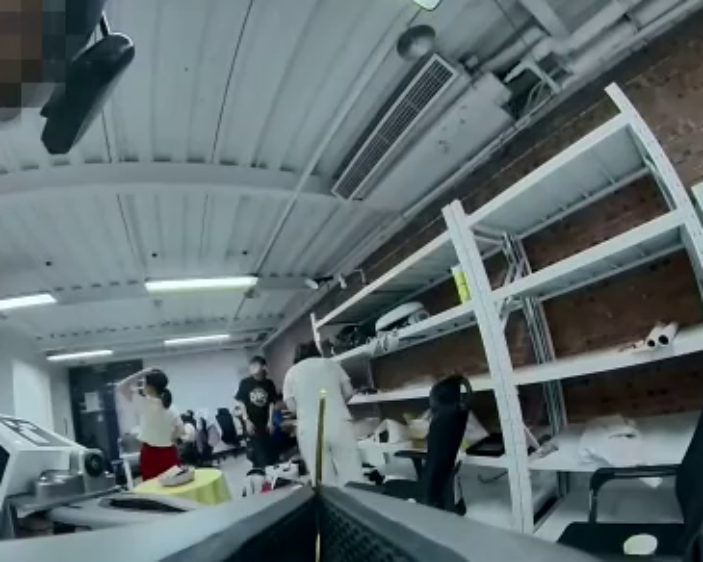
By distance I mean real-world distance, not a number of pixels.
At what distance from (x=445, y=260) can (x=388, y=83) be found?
4.068 feet

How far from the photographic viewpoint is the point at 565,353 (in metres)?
1.583

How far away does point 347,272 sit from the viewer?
3.848m

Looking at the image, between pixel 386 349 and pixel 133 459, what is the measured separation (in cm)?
335.6

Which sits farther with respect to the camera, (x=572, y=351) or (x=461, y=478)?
(x=461, y=478)

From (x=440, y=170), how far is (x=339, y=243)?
175.2 centimetres

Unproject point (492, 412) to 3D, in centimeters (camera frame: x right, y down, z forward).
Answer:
(109.8, 95.7, 196.9)

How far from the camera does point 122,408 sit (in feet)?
14.944

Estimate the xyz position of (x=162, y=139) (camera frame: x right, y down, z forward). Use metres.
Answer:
(-1.218, -1.007, 1.690)

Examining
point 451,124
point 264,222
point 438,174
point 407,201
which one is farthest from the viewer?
point 264,222

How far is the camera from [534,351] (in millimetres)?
1756

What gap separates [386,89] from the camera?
186.0 centimetres

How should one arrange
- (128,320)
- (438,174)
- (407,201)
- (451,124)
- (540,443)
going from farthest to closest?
(128,320)
(407,201)
(438,174)
(451,124)
(540,443)

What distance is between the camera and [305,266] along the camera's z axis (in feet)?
13.670

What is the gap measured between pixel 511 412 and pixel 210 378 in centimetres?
551.6

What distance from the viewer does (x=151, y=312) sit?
4150 mm

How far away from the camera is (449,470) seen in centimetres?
117.8

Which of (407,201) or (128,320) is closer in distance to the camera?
(407,201)

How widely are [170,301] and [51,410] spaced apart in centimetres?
365.4

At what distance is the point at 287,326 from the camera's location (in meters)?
5.294

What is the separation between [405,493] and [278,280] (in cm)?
333.7

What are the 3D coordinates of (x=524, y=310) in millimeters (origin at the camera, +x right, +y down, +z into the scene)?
(1125, 157, 1767)

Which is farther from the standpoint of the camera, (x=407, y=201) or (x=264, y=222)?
(x=264, y=222)
